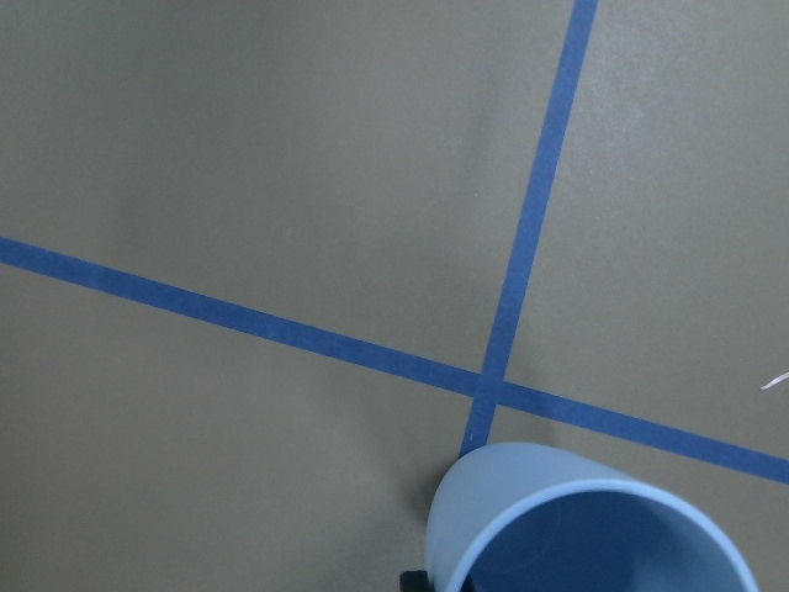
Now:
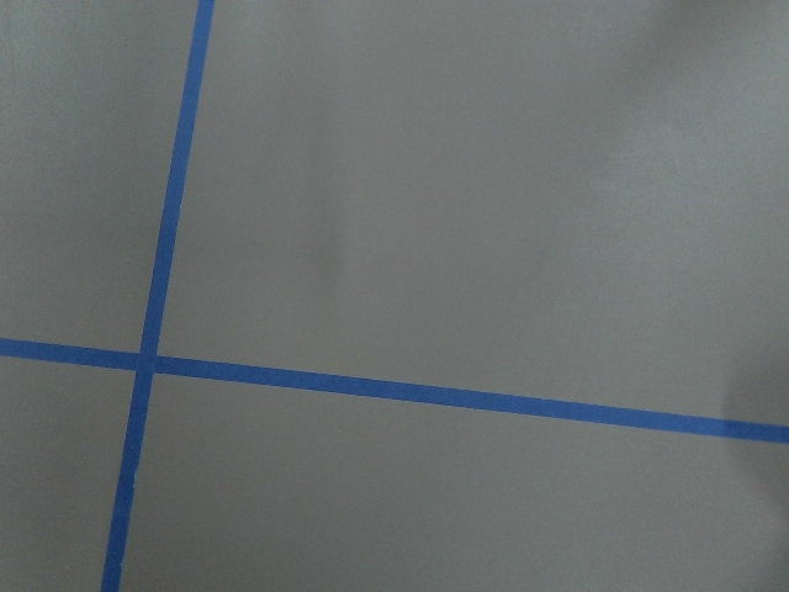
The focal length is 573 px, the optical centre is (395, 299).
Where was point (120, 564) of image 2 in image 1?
out of view
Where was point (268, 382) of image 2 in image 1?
out of view
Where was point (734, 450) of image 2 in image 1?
[347, 380]
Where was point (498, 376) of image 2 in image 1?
[34, 220]
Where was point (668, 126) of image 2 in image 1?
out of view
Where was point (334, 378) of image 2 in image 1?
out of view
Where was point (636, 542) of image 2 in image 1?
[179, 479]
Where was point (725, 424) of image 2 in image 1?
[343, 343]
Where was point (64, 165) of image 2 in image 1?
out of view
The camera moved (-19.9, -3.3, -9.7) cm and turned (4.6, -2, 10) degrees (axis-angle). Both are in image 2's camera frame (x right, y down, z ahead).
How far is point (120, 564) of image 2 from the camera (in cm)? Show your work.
In image 1: out of view, so can't triangulate
Depth by eye ≈ 31.7 cm
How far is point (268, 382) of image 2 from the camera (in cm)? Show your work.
In image 1: out of view, so can't triangulate
Depth by eye ≈ 33.1 cm
